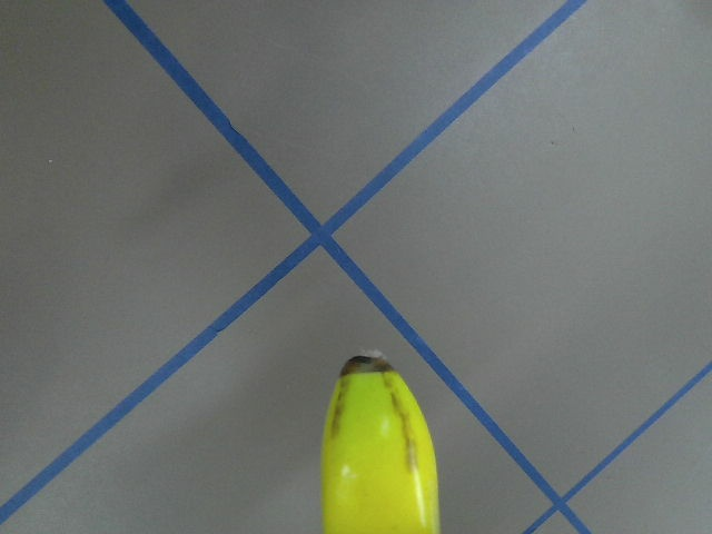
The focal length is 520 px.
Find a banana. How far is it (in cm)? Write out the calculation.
Pixel: (379, 473)
Edge pixels: (323, 445), (432, 445)
Apparent span = 432 - 323 = 109 px
Actual span: about 3.8 cm
Depth = focal length * actual span / apparent span = 520 * 3.8 / 109 = 18.1 cm
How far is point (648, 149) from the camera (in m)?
0.441
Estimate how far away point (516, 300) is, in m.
0.449
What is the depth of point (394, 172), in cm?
38.3
